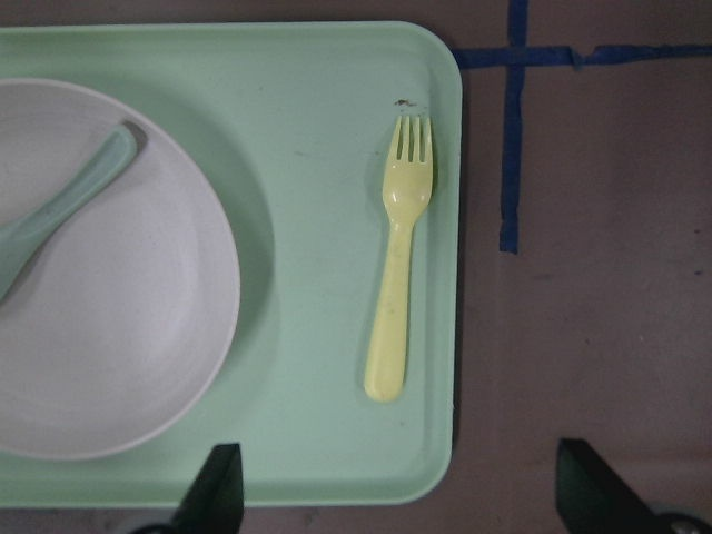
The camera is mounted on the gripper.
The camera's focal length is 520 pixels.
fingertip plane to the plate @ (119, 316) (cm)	15.3
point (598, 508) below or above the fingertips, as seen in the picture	below
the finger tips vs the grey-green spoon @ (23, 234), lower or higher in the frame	lower
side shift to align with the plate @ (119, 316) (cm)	left: 15.8
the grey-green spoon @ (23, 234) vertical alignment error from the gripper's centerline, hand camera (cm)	up: 6.3
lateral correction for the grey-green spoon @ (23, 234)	left
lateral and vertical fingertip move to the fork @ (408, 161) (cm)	right: 1.5 and up: 10.4
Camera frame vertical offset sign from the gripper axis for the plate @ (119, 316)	up
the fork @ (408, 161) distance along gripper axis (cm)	14.6
